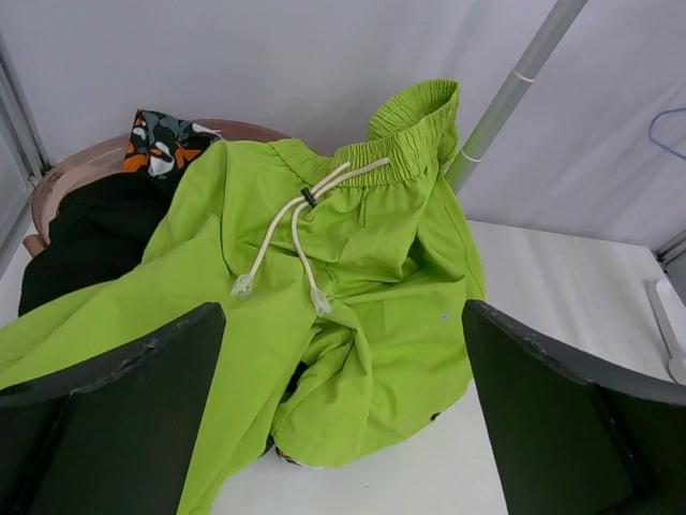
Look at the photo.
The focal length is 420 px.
The brown basket at 75,161 lies at roughly 0.504 m from the camera.
The distance from the camera to the point at 571,48 minus the distance to the point at 516,413 comes out to 0.427 m.
Between the point at 630,48 and the point at 512,189, the object deeper in the scene is the point at 512,189.
From the lens, the point at 51,410 is about 0.063 m away.
Seen from the camera, the point at 515,187 lies further off than the point at 459,489 by about 0.249 m.
The actual distance between the brown basket at 75,161 and the point at 515,187 is close to 0.667 m.
